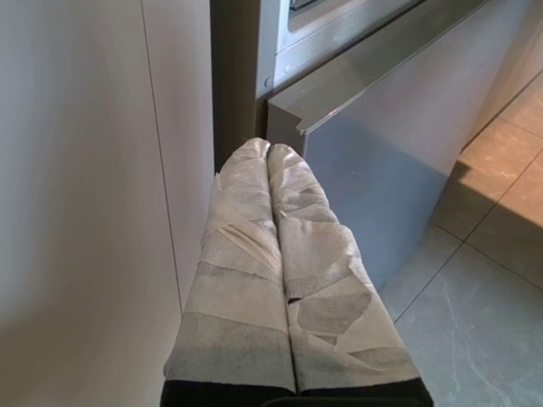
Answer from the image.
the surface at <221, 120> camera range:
499mm.
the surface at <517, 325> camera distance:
1231mm.
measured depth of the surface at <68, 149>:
337mm.
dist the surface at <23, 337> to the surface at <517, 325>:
1158mm.
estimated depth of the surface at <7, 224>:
329mm.
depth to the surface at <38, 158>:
321mm.
